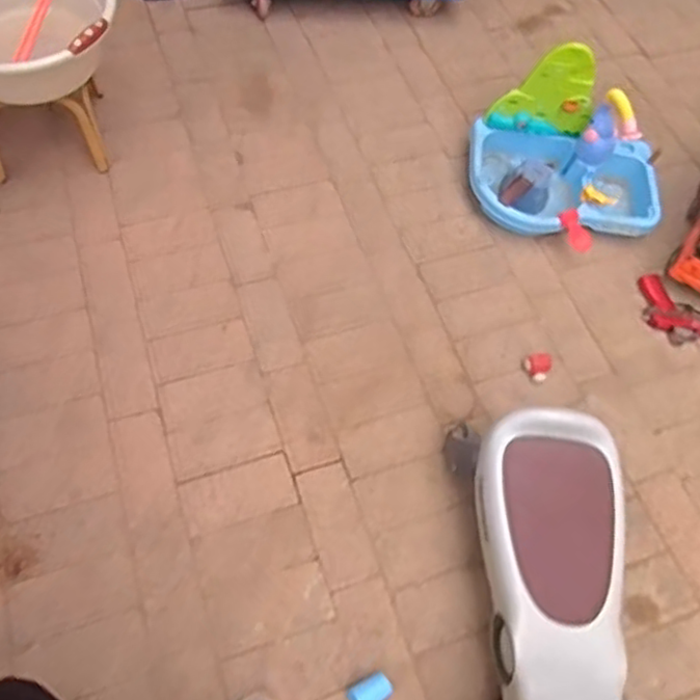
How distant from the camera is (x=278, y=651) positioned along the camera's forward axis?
4.129ft

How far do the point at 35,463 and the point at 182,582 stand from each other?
37.9 cm

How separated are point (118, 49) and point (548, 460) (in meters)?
1.565

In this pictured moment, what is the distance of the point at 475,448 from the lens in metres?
1.343

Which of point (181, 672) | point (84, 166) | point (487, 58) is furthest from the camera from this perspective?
point (487, 58)

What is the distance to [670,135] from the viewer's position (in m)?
1.900

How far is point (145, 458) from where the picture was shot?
137.0 cm

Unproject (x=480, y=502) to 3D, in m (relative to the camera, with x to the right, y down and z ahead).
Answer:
(0.233, 0.272, 1.285)

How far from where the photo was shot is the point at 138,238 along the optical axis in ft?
5.164

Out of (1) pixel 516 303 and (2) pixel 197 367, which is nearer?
(2) pixel 197 367

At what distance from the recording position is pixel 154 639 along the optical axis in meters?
1.242

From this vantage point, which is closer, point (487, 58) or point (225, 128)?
point (225, 128)

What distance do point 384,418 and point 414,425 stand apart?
2.59 inches

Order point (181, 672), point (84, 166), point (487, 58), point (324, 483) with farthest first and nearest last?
point (487, 58) > point (84, 166) > point (324, 483) > point (181, 672)

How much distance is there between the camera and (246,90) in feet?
5.919

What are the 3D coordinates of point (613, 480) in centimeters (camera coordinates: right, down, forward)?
(46.4, 22.5, 126.8)

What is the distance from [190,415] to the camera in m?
1.426

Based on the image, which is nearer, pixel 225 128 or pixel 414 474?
pixel 414 474

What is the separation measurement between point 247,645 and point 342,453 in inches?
15.69

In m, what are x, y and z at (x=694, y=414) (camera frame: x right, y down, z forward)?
(0.754, 0.134, 1.570)

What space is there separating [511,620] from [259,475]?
53.1cm

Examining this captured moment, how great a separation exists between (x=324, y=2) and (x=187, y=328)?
1181mm

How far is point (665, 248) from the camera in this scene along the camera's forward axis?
172.7 centimetres
